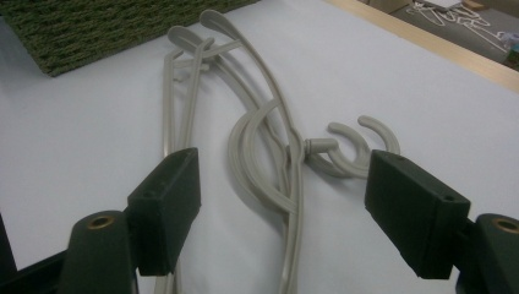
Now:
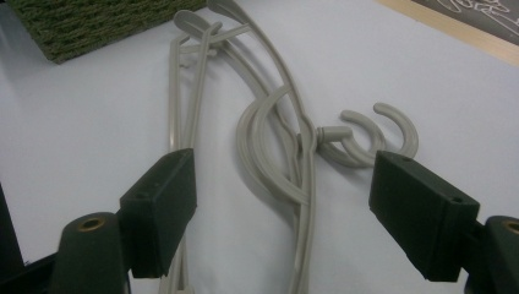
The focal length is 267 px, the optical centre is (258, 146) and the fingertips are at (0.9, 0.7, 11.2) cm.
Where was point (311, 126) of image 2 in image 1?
[299, 138]
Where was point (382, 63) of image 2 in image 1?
[366, 77]
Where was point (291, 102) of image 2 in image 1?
[281, 115]
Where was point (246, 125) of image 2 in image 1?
[237, 137]
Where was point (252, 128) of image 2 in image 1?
[243, 139]
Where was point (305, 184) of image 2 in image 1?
[293, 194]
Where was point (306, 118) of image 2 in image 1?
[295, 130]
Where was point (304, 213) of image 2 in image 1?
[292, 222]
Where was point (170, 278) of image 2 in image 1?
[164, 288]
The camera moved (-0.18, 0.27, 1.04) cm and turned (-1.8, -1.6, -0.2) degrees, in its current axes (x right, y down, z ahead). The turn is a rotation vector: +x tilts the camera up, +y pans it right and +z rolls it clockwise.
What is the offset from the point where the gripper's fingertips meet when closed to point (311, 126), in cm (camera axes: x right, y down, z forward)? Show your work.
Same point in image 1: (299, 138)
Lens distortion: small
Without the rotation = (299, 138) rotated by (1.8, 1.6, 0.2) degrees = (307, 130)
Parallax in x = 307 - 311 = -4 px, too small to triangulate
Depth ≈ 23.8 cm
Right of the camera = (x - centre x) * depth / focal length = (311 - 258) * 23.8 / 267 = 4.7 cm
Down from the camera = (y - centre y) * depth / focal length = (126 - 146) * 23.8 / 267 = -1.8 cm
From the fingertips = (right, down, depth) - fingertips = (4.7, -1.8, 23.8) - (0.9, 0.7, 11.2) = (3.8, -2.5, 12.6) cm
Between the fingers? no
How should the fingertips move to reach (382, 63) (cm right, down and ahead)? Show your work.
Same point in image 1: (366, 77)
Lens distortion: small
Without the rotation = (366, 77) rotated by (1.8, 1.6, 0.2) degrees = (376, 67)
Parallax in x = 376 - 382 = -6 px, too small to triangulate
Depth ≈ 31.6 cm
Right of the camera ≈ 14.7 cm
Down from the camera ≈ -10.0 cm
From the fingertips = (right, down, depth) - fingertips = (14.7, -10.0, 31.6) - (0.9, 0.7, 11.2) = (13.8, -10.7, 20.4) cm
Between the fingers? no
